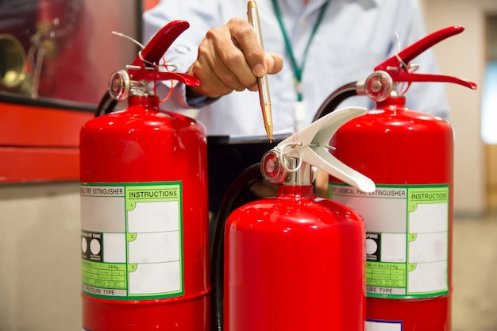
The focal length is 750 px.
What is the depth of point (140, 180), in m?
0.88
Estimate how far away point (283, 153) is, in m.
0.85
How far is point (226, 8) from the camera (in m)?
1.31
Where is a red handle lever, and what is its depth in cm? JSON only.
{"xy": [413, 51], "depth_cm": 92.6}
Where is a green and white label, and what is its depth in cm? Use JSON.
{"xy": [402, 237], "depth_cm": 88.9}
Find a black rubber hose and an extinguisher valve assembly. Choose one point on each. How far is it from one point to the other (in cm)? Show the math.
Black rubber hose: at (336, 99), depth ≈ 102.0 cm
Extinguisher valve assembly: at (394, 75), depth ≈ 94.7 cm
Offset across the image ≈ 7.0 cm
Depth offset = 102.0 − 94.7 = 7.3 cm
Distance = √(offset across the image² + depth offset²) = √(7.0² + 7.3²) = 10.1 cm
